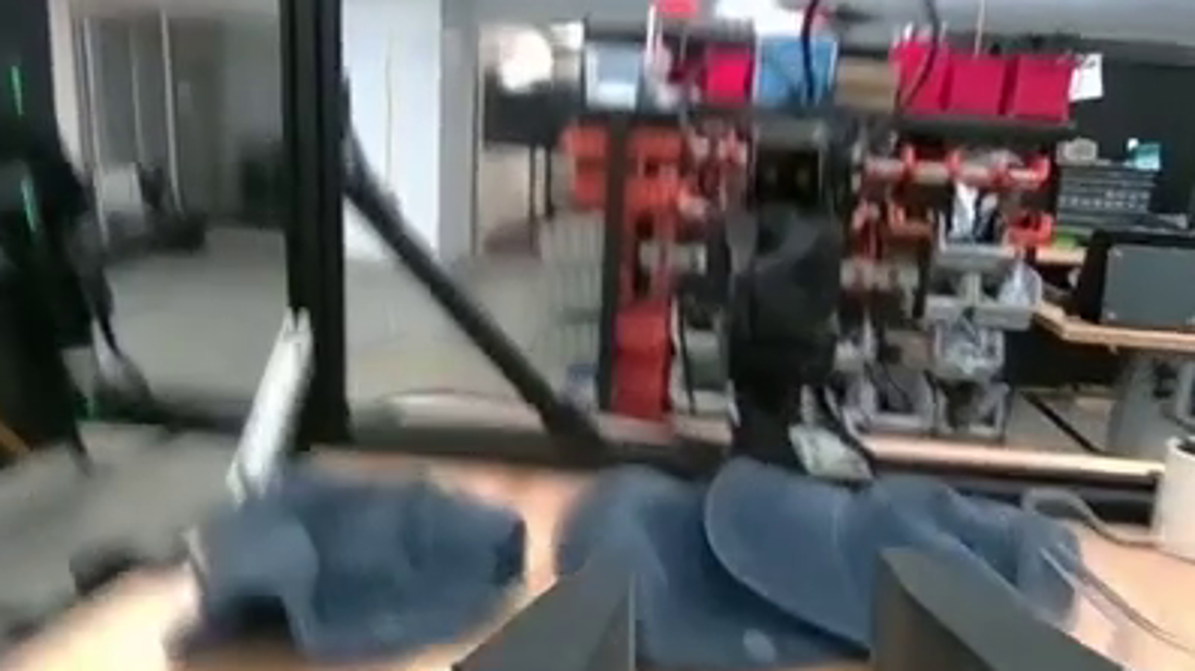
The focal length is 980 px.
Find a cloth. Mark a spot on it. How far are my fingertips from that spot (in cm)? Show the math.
Where the fingertips would meet: pixel (746, 587), depth ≈ 10.9 cm
Cloth: pixel (362, 564), depth ≈ 52.0 cm
Ahead = object depth - fingertip depth = 52.0 - 10.9 = 41.1 cm
Right of the fingertips ≈ -16.5 cm
Down from the fingertips ≈ 5.8 cm
Straight-line distance = √(ahead² + right² + down²) = √(41.1² + (-16.5)² + 5.8²) = 44.7 cm
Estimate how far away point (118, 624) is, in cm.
50.0
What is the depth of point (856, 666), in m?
0.507
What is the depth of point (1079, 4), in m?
4.781
